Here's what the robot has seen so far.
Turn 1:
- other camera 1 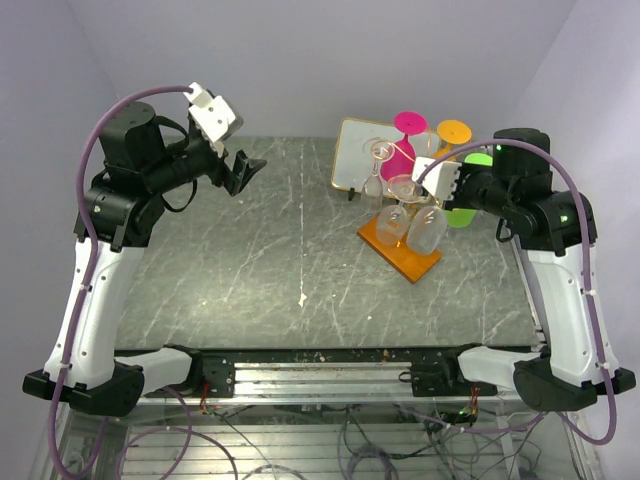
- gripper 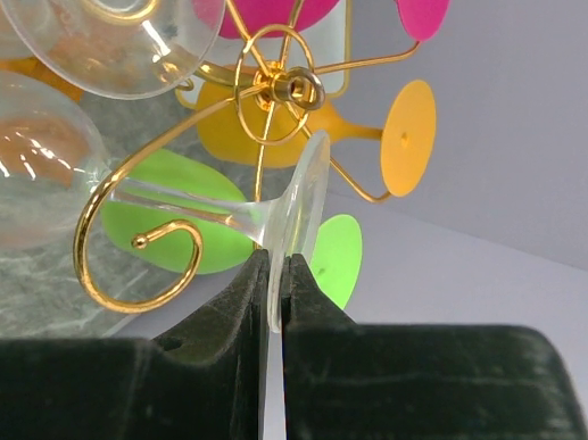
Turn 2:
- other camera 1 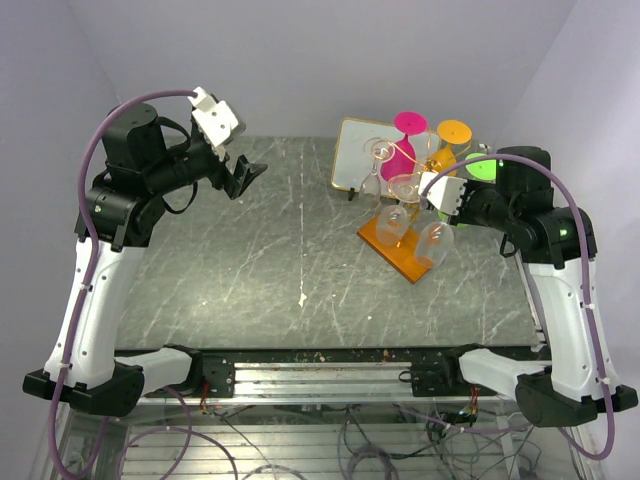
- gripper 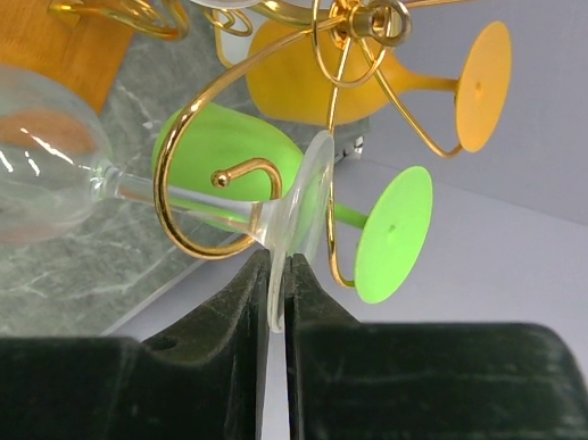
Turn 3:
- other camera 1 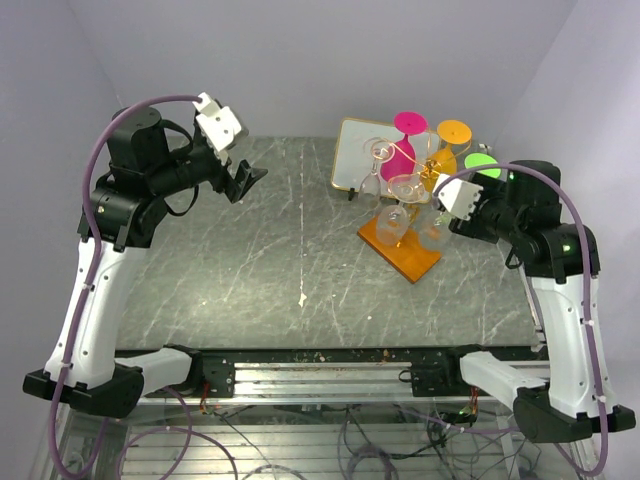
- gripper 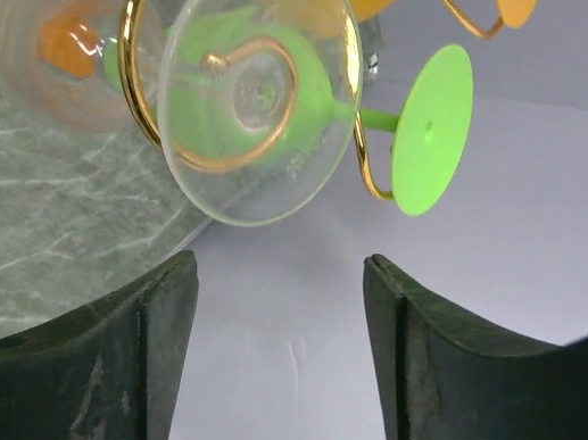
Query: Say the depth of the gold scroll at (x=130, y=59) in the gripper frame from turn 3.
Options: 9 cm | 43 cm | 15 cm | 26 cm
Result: 9 cm
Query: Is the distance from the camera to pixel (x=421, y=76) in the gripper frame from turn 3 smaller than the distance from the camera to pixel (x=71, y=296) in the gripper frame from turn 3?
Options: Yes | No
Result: Yes
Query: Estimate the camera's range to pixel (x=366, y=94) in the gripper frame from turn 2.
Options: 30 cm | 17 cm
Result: 30 cm
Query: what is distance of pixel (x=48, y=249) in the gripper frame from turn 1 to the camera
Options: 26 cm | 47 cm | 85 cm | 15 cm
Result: 47 cm
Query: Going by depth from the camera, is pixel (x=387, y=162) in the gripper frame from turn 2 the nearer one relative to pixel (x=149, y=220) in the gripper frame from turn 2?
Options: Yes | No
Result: No
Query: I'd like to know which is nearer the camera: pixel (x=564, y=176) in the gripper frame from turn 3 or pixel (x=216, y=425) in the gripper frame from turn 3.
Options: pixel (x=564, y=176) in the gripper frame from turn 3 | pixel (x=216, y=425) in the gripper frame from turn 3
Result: pixel (x=216, y=425) in the gripper frame from turn 3
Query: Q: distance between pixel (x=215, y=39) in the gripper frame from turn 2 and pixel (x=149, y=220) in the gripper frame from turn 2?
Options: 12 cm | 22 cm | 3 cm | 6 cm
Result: 22 cm
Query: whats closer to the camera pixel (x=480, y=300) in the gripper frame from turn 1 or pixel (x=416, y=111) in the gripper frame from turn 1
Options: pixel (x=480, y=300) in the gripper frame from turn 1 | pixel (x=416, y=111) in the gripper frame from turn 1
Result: pixel (x=416, y=111) in the gripper frame from turn 1
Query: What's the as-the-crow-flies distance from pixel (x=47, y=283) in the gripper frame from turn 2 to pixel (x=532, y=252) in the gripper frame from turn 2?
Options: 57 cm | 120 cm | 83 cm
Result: 57 cm
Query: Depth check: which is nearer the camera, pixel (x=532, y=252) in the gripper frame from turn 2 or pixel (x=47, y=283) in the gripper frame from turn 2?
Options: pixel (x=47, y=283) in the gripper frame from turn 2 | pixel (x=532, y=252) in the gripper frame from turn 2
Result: pixel (x=47, y=283) in the gripper frame from turn 2
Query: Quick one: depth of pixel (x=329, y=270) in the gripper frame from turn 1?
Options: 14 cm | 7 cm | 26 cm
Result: 26 cm
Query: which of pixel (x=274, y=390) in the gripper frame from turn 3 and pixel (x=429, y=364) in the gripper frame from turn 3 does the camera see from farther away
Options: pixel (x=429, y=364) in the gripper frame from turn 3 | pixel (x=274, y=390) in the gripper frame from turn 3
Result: pixel (x=274, y=390) in the gripper frame from turn 3
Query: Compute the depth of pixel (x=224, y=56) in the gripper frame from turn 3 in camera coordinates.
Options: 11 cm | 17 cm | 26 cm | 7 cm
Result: 11 cm
